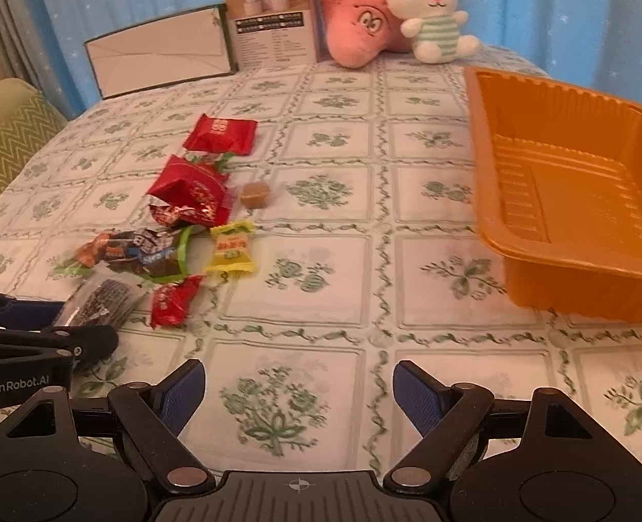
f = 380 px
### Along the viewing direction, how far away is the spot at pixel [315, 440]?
about 15.8 cm

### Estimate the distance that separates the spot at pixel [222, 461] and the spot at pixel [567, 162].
about 36.6 cm

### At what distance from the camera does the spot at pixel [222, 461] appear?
about 15.4 cm

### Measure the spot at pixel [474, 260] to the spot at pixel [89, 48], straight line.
about 69.7 cm

